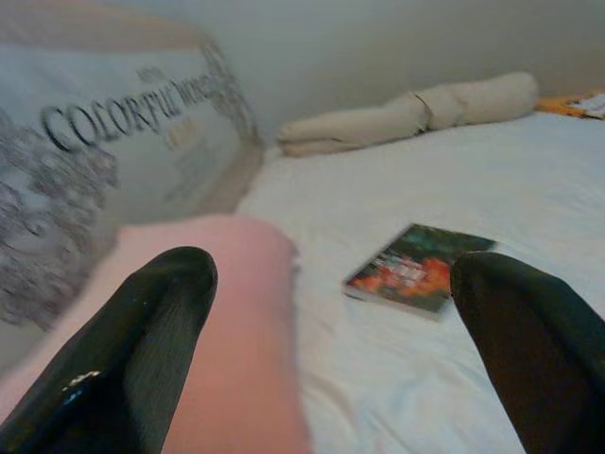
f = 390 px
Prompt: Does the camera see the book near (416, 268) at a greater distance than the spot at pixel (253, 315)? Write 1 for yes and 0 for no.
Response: 1

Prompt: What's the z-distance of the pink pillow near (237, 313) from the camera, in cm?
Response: 34.7 centimeters

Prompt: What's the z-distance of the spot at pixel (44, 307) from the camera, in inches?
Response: 16.0 inches

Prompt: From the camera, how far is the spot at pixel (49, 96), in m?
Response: 0.509 meters

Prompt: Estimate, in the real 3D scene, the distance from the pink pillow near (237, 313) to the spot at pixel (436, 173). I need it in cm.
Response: 69.7 centimeters

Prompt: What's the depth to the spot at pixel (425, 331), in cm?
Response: 44.5 centimeters

